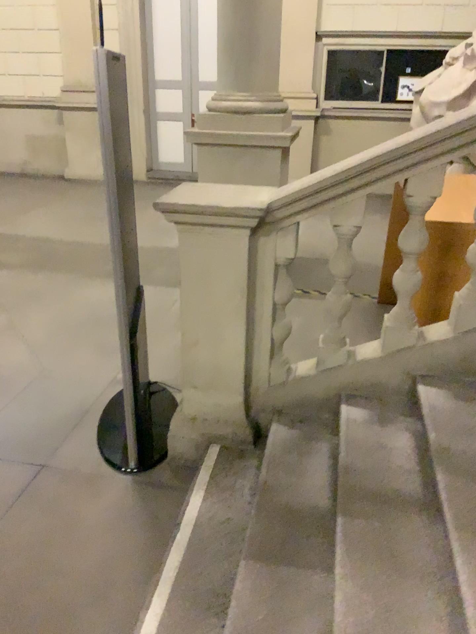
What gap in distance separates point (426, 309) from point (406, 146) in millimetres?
1150

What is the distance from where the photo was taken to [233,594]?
1.63m

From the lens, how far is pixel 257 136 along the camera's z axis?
4.30 m

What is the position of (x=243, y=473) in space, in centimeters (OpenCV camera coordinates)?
(3, 71, 230)

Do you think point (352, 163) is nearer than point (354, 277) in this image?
Yes

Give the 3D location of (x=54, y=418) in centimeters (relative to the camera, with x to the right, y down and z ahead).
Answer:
(-99, 59, 287)

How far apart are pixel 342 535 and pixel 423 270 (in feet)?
5.25

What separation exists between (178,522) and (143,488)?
0.96 ft

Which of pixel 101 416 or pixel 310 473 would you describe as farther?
pixel 101 416

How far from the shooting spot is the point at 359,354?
2.36 m

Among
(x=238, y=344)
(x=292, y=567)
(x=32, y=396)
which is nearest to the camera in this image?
(x=292, y=567)

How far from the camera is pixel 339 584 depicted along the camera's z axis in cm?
146

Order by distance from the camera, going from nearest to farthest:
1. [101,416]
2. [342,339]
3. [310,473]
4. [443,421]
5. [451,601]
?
[451,601] → [443,421] → [310,473] → [101,416] → [342,339]

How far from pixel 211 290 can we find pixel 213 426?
27.1 inches

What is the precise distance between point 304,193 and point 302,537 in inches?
50.2

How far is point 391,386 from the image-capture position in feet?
7.63

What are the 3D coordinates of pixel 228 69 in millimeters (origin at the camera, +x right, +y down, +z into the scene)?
(-72, -1954, 4289)

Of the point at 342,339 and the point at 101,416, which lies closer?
the point at 101,416

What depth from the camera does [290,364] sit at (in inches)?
98.1

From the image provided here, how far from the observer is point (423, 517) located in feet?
5.52

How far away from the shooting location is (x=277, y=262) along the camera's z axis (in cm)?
223

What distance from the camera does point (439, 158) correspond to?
1958mm

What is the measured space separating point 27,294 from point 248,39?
2754 millimetres
